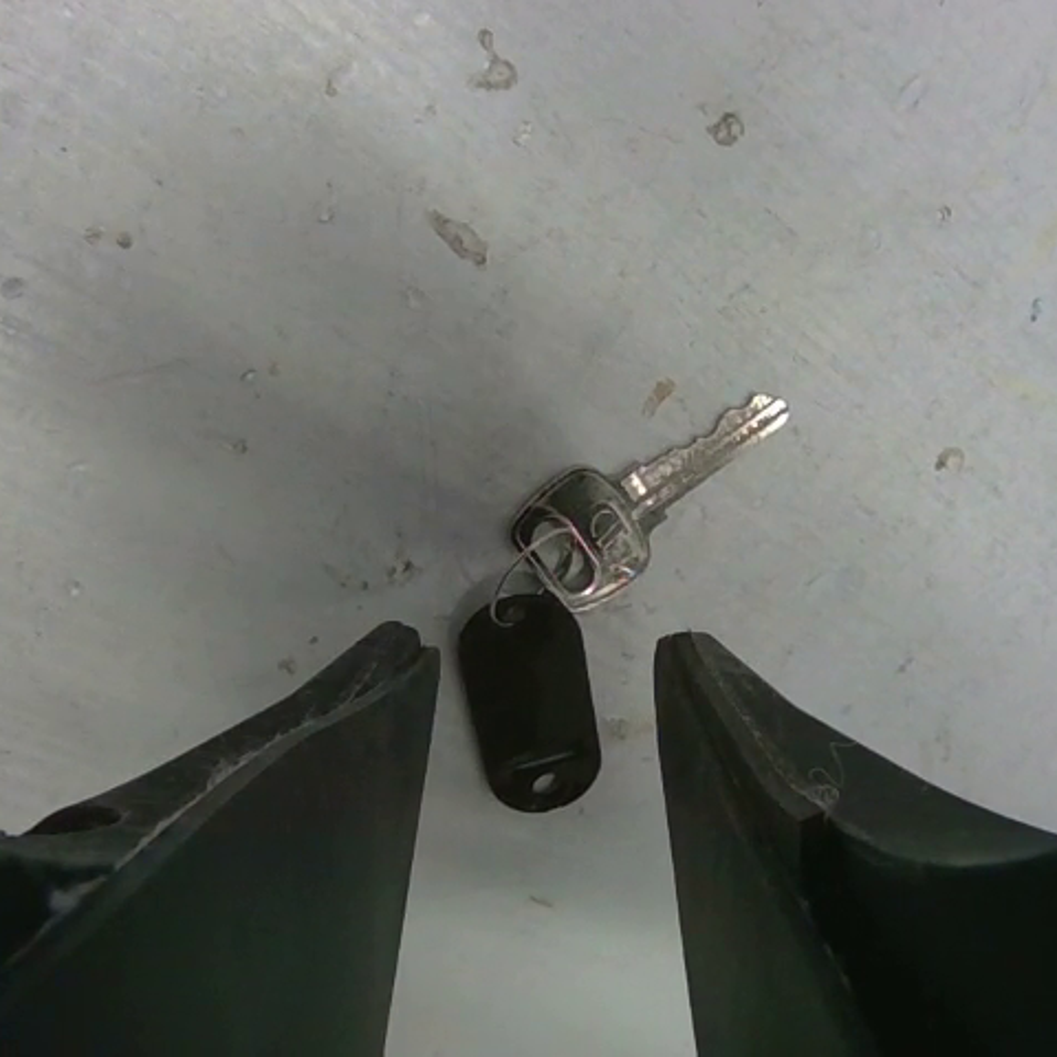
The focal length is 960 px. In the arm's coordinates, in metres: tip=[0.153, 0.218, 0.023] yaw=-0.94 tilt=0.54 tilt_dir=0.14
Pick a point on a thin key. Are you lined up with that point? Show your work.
Thin key: at (659, 478)
Going straight down, the gripper lands at: (512, 592)
Error right in the image ≈ 0.027 m
Error up in the image ≈ 0.018 m
Image right, in the arm's axes = (cos(yaw), sin(yaw)) = (cos(-0.94), sin(-0.94)) = (0.590, -0.808)
Image up, in the arm's axes = (-sin(yaw), cos(yaw)) = (0.808, 0.590)
Move = error right × image right + error up × image up = 0.027 × (0.590, -0.808) + 0.018 × (0.808, 0.590) = (0.030, -0.011) m
Goal = tip + move = (0.153, 0.218) + (0.030, -0.011) = (0.183, 0.207) m
Length of the move = √(0.030² + (-0.011)²) = 0.032 m
Lined up (within 0.02 m)? 0.032 ≥ 0.02, so no
